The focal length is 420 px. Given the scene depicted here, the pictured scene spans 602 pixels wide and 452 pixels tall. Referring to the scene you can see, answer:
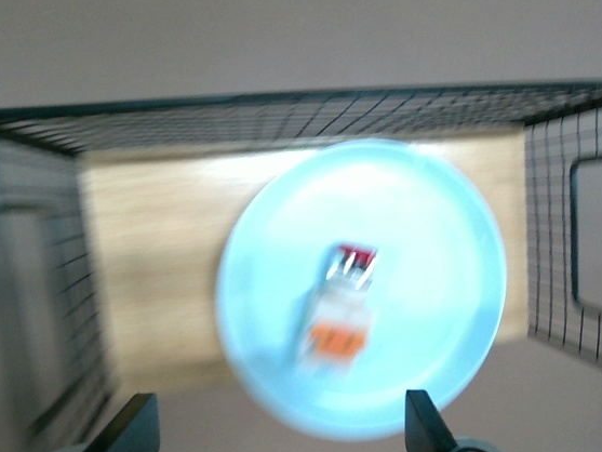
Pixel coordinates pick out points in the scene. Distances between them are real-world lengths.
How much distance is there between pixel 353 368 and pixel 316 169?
0.139 meters

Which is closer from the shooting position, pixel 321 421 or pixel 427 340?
pixel 321 421

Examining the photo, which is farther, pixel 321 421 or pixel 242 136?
pixel 242 136

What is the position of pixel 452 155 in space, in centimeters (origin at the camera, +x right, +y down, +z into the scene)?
(12.0, -5.6, 33.0)

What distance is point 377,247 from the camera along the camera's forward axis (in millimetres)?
288

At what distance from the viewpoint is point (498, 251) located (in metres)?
0.284

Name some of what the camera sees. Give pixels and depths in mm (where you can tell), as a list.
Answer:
- plate (438, 249): 291 mm
- wire-sided board (156, 293)

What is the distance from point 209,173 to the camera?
30.4cm

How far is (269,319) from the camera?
0.282m

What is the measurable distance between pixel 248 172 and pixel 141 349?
148 mm

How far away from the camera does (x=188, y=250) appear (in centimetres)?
29.8

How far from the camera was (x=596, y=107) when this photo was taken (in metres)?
0.273

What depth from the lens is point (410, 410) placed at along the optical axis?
137 mm

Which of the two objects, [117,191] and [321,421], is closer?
[321,421]

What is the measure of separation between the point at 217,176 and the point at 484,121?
21.8 centimetres

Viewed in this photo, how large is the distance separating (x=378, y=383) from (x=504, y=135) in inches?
8.89

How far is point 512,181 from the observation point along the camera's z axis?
13.36 inches

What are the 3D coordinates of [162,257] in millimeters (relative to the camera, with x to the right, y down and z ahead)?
(-97, 23, 296)
